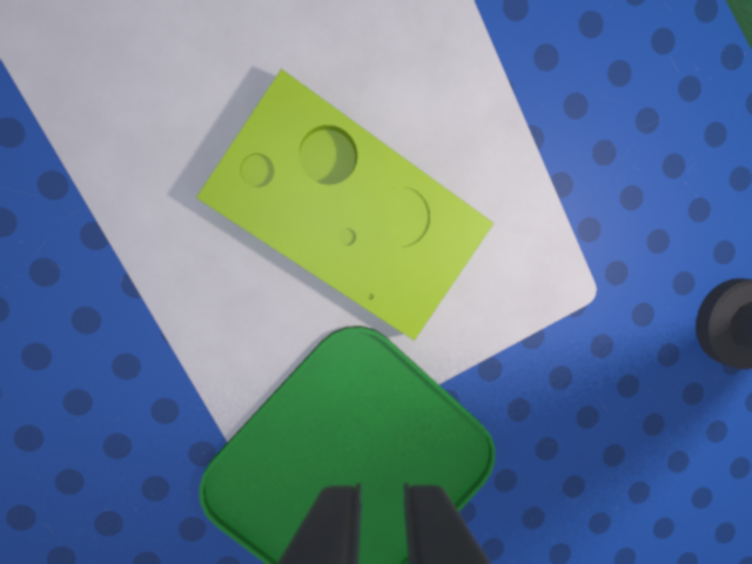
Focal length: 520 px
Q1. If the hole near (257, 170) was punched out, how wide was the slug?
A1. 3 cm

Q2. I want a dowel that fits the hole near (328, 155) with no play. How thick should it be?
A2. 5 cm

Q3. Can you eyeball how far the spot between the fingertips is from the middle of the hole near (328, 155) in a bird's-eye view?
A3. 11 cm

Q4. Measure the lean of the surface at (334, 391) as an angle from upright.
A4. 90 deg

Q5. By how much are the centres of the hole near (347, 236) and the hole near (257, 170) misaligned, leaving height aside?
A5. 9 cm

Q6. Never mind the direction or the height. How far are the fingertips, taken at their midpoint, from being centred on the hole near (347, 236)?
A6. 4 cm

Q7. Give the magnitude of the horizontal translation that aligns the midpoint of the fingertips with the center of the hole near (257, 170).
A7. 11 cm

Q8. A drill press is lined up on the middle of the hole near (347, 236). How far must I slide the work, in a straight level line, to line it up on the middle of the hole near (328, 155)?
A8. 7 cm

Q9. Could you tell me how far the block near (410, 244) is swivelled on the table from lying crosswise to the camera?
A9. 34 deg

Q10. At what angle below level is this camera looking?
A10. 80 deg

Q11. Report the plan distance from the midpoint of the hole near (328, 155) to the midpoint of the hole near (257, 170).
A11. 6 cm

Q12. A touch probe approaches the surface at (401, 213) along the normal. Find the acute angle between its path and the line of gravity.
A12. 0 deg

